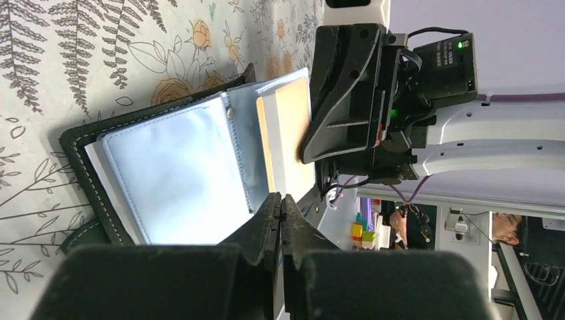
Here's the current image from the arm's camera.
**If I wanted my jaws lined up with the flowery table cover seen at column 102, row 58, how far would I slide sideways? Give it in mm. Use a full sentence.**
Centering the tool tip on the flowery table cover seen at column 102, row 58 calls for a sideways translation of 80 millimeters to the left.

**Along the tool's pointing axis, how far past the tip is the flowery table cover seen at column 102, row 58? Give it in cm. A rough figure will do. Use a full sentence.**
For the fingertips to be even with the flowery table cover seen at column 102, row 58, the arm must advance 4 centimeters.

